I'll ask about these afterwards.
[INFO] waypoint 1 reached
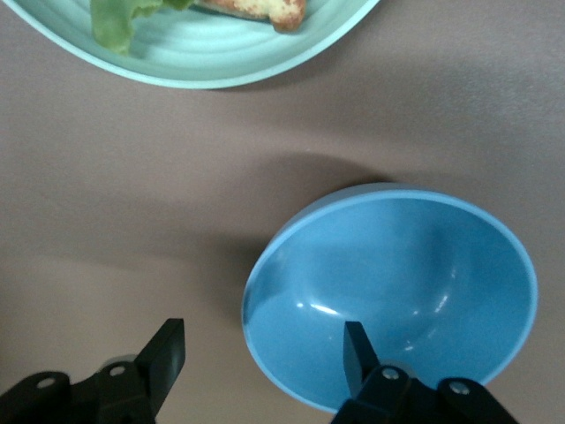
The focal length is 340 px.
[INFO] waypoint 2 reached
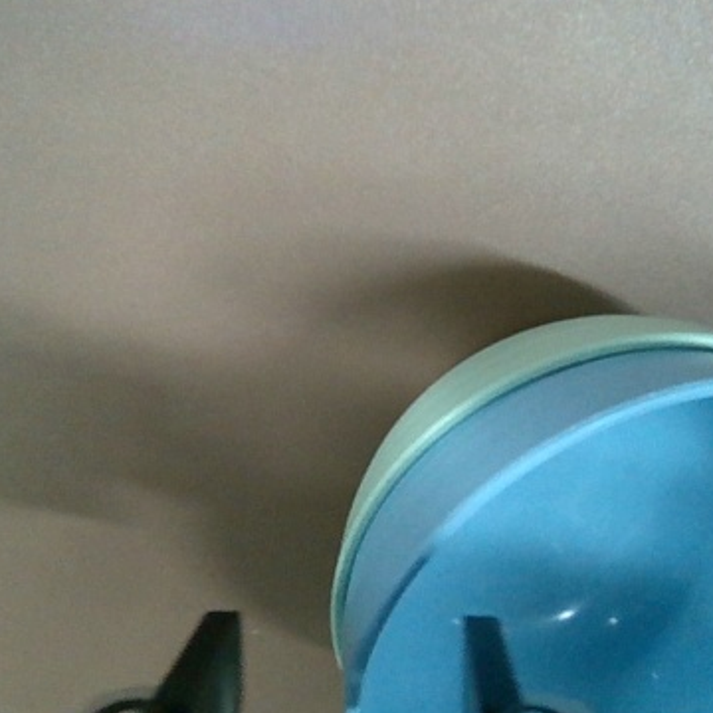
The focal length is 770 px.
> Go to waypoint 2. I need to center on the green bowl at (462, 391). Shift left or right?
For the green bowl at (462, 391), it's right.
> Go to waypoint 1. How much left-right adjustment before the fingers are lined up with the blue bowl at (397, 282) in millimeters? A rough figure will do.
80 millimeters to the right to line up with the blue bowl at (397, 282).
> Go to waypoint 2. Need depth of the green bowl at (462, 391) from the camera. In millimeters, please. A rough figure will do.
Close to 165 millimeters.
